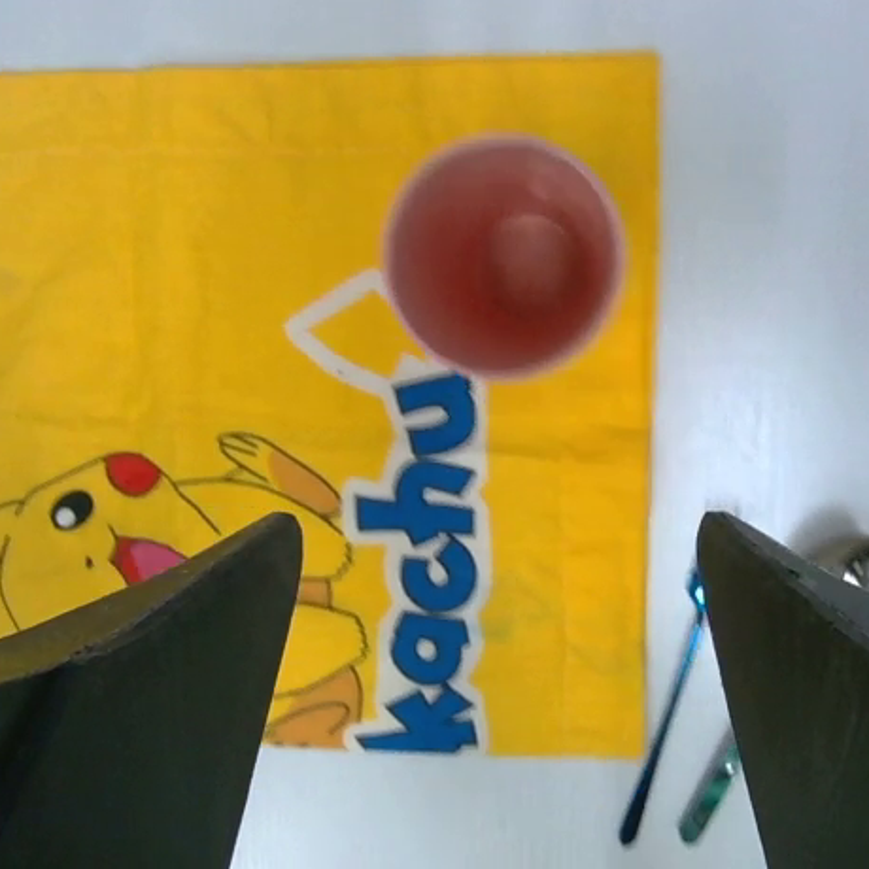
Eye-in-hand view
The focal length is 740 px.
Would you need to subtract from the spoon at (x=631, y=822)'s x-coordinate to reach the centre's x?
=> yes
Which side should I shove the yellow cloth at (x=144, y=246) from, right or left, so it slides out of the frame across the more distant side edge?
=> left
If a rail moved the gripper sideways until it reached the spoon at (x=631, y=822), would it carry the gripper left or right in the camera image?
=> right
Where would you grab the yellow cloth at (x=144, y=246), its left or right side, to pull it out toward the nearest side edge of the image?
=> left
